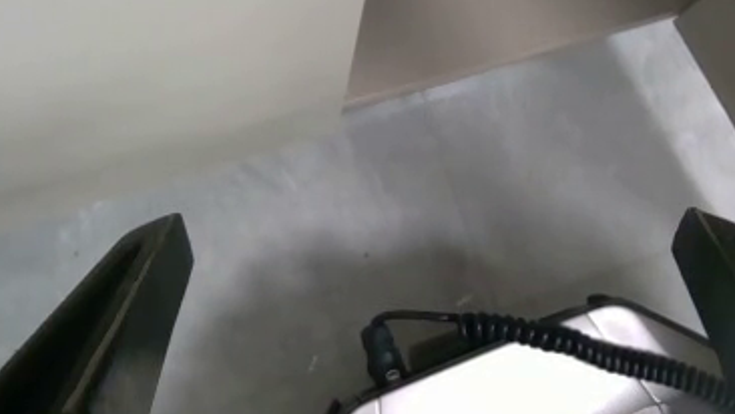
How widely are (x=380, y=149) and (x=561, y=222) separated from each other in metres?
0.225

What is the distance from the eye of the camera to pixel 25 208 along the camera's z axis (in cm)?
52.6

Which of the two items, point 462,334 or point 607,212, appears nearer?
point 462,334

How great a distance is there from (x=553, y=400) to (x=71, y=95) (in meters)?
0.378

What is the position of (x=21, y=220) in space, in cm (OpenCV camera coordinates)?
(-29.4, 1.2, 56.0)

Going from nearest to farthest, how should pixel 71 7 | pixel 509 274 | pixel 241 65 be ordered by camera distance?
pixel 71 7
pixel 241 65
pixel 509 274

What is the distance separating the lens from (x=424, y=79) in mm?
623

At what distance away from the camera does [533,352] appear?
47.3cm

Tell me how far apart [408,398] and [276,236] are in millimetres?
304

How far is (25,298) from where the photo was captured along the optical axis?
2.198ft

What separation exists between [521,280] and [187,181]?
1.260 feet

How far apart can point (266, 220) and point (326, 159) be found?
0.310 feet

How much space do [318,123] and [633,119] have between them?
414mm

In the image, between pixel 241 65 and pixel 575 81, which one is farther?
pixel 575 81

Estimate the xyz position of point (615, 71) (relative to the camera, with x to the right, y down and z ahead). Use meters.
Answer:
(0.298, -0.162, 0.795)

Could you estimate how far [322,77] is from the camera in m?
0.487

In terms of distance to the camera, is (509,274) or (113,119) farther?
(509,274)

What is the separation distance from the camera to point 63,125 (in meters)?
0.401

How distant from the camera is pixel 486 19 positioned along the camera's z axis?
64.1cm

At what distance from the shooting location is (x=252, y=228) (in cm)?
71.2

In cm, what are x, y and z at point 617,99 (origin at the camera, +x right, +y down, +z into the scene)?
(29.9, -12.8, 78.9)

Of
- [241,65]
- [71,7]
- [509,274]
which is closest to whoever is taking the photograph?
[71,7]

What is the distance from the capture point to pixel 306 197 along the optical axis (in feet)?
2.381
